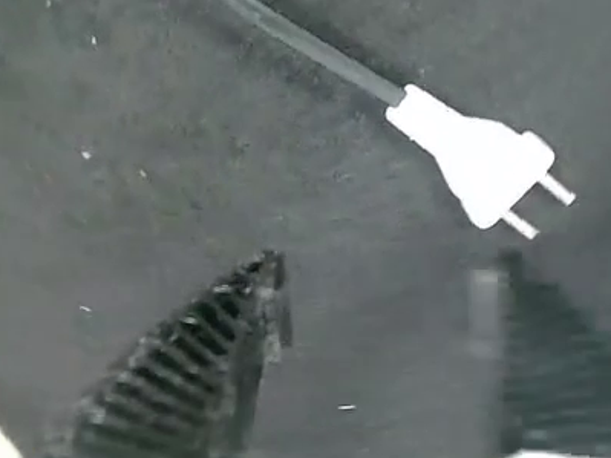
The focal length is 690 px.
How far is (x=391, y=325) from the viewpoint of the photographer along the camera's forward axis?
202 mm

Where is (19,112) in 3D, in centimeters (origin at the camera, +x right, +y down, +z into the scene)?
(-6.9, -2.8, 17.1)

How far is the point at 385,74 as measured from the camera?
165mm

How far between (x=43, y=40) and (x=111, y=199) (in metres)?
0.043

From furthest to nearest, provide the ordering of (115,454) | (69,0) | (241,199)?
(241,199)
(69,0)
(115,454)

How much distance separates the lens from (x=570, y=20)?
0.158 metres

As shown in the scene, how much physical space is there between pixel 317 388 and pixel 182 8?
11.7 centimetres

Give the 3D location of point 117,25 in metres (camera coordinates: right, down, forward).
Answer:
(-0.043, -0.047, 0.160)

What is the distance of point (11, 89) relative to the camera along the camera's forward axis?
0.554 feet

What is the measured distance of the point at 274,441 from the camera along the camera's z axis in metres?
0.225

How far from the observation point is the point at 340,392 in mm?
215

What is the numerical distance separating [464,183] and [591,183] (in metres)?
0.034

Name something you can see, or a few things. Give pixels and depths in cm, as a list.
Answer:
- white two-prong plug (481, 166): 17.5 cm

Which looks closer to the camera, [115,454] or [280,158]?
[115,454]

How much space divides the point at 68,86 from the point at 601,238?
143 millimetres

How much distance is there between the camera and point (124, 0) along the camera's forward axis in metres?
0.158

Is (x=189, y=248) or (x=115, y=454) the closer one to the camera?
(x=115, y=454)

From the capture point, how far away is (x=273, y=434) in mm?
223
